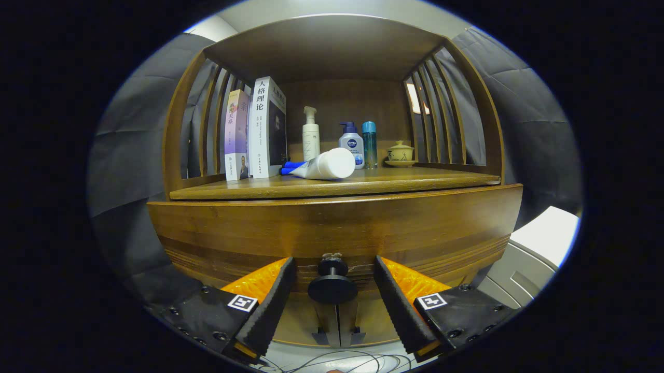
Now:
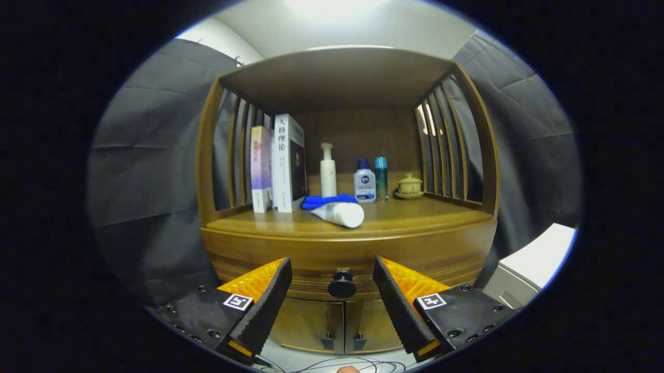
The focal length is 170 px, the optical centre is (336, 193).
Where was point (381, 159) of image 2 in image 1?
[369, 124]
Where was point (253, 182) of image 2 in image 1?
[227, 146]
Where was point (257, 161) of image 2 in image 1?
[232, 123]
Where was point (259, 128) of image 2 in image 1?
[237, 92]
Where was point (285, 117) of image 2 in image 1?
[266, 79]
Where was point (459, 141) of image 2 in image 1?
[454, 105]
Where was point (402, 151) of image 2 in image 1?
[391, 120]
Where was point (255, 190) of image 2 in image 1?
[228, 155]
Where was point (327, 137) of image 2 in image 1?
[311, 104]
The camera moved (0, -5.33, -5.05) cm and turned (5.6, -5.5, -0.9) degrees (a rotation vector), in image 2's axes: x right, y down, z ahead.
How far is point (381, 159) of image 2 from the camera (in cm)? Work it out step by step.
Same point in image 1: (369, 124)
Lens distortion: too large to triangulate
Depth ≈ 45.2 cm
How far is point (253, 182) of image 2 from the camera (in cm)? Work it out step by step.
Same point in image 1: (227, 146)
Lens distortion: too large to triangulate
Depth ≈ 37.2 cm
